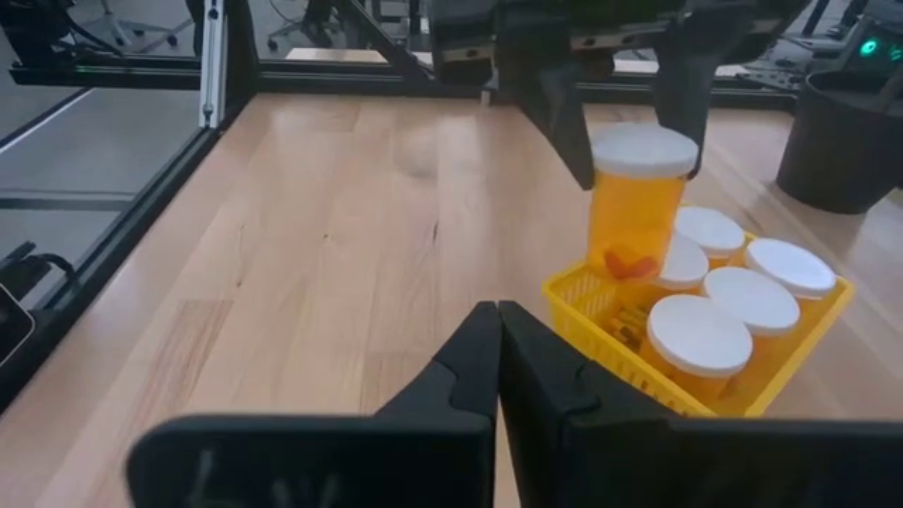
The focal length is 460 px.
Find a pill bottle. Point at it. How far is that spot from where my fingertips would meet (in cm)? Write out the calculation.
Where the fingertips would meet: pixel (493, 331), depth ≈ 10.9 cm
Pill bottle: pixel (644, 155), depth ≈ 20.6 cm
Forward = object depth - fingertip depth = 20.6 - 10.9 = 9.7 cm
Right of the fingertips ≈ 7.7 cm
Down from the fingertips ≈ -6.2 cm
Straight-line distance = sqrt(forward^2 + right^2 + down^2) = sqrt(9.7^2 + 7.7^2 + (-6.2)^2) = 13.8 cm
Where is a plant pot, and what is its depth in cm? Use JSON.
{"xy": [841, 164], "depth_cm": 40.3}
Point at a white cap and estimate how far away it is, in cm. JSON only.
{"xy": [700, 339], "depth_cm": 21.6}
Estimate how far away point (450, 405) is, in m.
0.061
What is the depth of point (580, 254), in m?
0.369
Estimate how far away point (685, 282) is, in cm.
25.0
